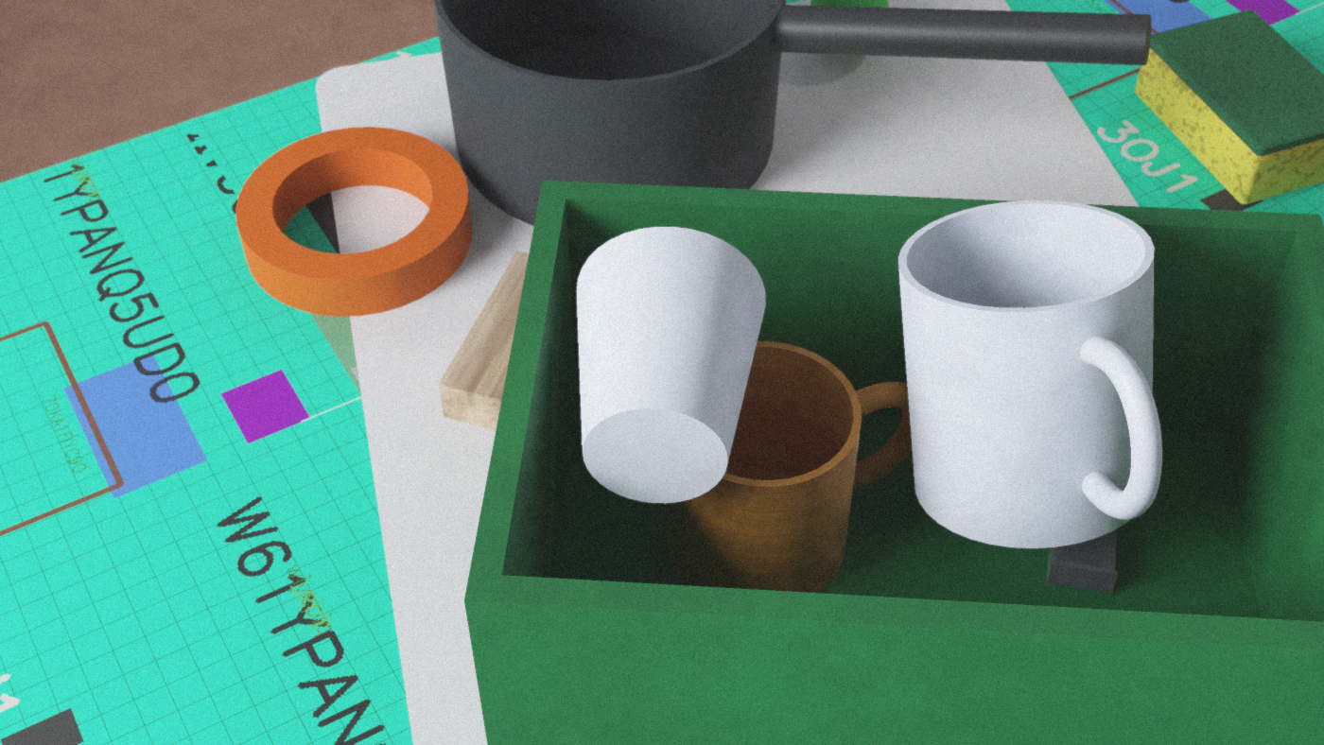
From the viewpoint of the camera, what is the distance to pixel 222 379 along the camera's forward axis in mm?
739

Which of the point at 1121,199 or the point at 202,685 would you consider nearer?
the point at 202,685

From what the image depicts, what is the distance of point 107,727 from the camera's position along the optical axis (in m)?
0.618

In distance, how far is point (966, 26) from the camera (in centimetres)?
73.3

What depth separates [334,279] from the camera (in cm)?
74.7

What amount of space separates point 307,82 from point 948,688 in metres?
0.525

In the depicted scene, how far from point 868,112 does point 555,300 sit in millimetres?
305

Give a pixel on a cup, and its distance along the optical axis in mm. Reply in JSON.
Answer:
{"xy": [664, 359], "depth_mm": 549}

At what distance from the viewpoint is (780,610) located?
50.8cm

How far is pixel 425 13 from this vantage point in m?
2.494

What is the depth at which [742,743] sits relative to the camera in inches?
22.11

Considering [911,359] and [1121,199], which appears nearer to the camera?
[911,359]

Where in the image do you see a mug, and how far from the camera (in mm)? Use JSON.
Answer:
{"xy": [783, 443], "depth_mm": 677}

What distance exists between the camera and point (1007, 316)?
552 millimetres

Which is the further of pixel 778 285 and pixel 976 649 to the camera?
pixel 778 285

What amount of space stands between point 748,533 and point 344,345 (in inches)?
9.38

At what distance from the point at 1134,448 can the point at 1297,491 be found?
108mm

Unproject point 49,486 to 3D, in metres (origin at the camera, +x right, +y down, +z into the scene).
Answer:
(-0.260, 0.048, 0.698)

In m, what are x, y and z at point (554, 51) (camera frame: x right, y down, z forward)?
(-0.059, -0.175, 0.897)
